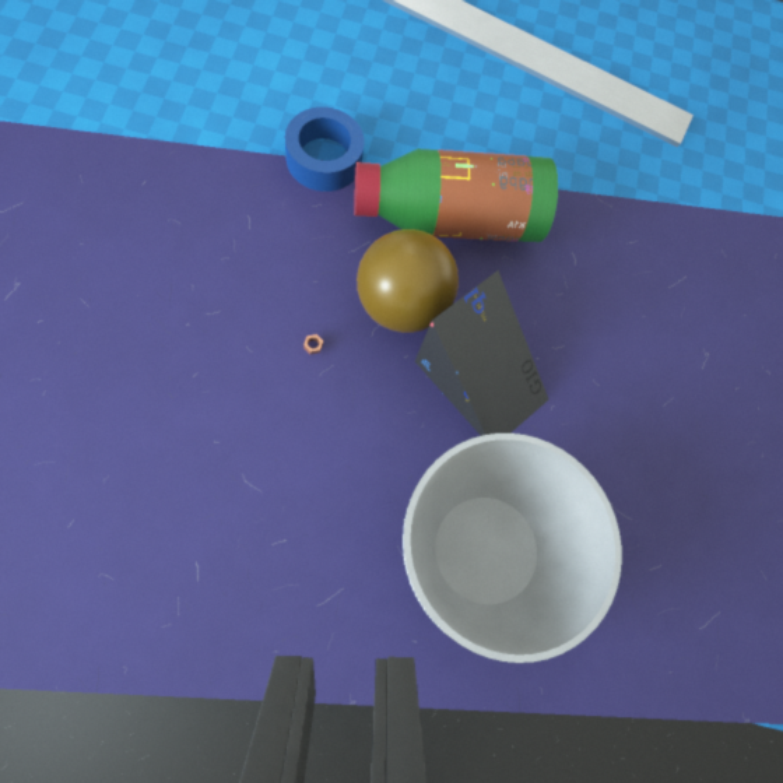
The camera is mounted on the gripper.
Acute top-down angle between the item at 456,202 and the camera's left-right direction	1 deg
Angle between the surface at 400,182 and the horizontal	34 deg
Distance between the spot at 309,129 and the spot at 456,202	11.3 cm
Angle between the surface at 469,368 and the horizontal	40 deg
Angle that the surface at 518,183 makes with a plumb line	74 deg
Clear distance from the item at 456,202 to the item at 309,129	0.7 cm
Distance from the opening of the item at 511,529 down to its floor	4.9 cm
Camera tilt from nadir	19 deg
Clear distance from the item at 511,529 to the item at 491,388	2.4 cm
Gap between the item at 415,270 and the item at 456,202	0.9 cm
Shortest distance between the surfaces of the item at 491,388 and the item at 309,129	11.6 cm
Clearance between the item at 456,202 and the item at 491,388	4.3 cm
